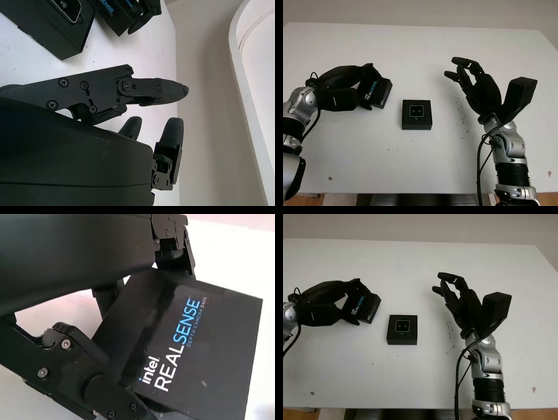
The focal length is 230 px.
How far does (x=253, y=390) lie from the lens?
6.82 inches

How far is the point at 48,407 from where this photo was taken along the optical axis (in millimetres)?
152

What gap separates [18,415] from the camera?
14.7cm

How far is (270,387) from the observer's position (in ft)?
0.576

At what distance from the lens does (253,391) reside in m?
0.173

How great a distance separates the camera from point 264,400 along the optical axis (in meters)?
0.169

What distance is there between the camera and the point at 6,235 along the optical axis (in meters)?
0.048
